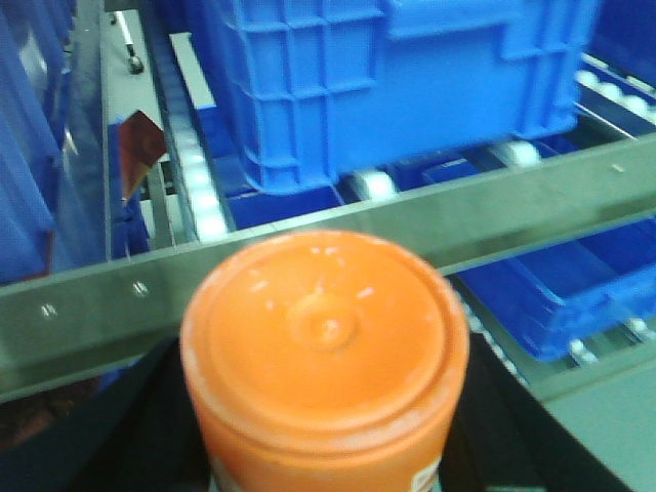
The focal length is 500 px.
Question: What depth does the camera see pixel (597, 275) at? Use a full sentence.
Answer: The range from the camera to pixel (597, 275) is 100.0 centimeters.

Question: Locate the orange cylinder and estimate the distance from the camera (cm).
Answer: (327, 338), 8.5 centimeters

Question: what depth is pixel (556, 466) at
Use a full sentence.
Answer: The distance from the camera to pixel (556, 466) is 7.1 centimeters.

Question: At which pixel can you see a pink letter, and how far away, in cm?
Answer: I don't see a pink letter.

